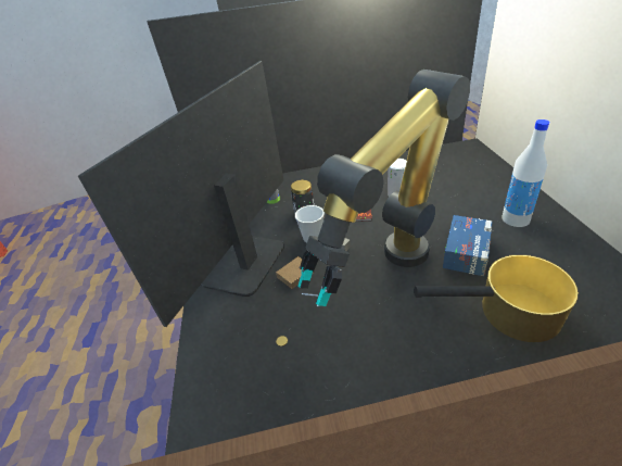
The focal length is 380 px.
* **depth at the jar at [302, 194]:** 114.9 cm
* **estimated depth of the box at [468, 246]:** 94.1 cm
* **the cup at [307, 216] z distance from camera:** 112.6 cm
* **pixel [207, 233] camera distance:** 89.1 cm
